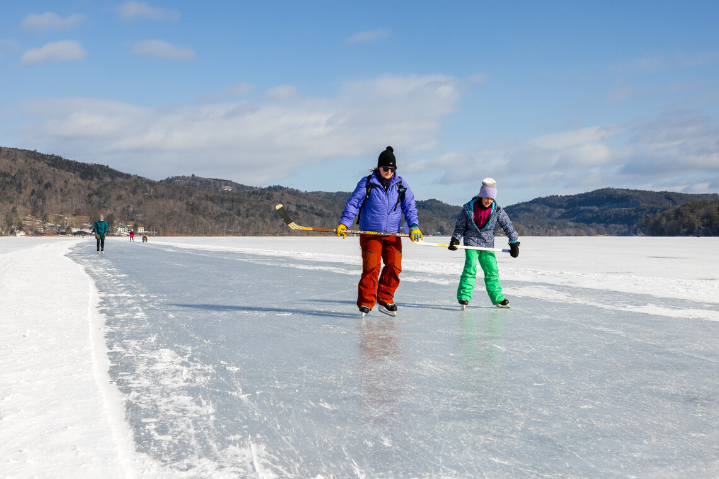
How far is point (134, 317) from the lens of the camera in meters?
6.02

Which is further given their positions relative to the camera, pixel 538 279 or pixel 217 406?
pixel 538 279

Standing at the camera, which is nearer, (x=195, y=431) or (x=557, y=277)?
(x=195, y=431)

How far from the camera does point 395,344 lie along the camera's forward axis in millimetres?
4742

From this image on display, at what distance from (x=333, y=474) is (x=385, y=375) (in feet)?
5.07

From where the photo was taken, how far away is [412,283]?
10367 millimetres

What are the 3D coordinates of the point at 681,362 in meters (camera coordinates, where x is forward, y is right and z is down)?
(4.12, 2.48, 0.95)

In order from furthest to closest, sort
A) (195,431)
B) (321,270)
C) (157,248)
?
(157,248) > (321,270) > (195,431)

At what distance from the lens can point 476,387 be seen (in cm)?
338

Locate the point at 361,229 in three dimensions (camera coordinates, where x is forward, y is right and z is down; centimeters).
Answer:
(615, 2, -11)

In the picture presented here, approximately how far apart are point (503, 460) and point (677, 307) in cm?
604

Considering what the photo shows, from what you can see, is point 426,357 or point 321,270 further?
point 321,270

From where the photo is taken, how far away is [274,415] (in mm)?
2838

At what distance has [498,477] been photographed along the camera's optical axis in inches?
84.4

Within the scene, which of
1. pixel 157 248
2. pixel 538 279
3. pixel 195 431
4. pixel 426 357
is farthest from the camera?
pixel 157 248

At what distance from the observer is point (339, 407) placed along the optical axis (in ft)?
9.76

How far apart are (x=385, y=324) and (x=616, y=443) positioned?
136 inches

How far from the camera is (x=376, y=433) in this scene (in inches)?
102

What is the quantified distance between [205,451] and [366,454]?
0.71 m

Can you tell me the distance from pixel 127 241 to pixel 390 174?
51219 millimetres

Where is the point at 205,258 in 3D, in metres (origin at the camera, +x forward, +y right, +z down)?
(19.53, -5.63, 0.68)

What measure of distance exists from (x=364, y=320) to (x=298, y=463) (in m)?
3.87

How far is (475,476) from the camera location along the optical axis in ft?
7.04
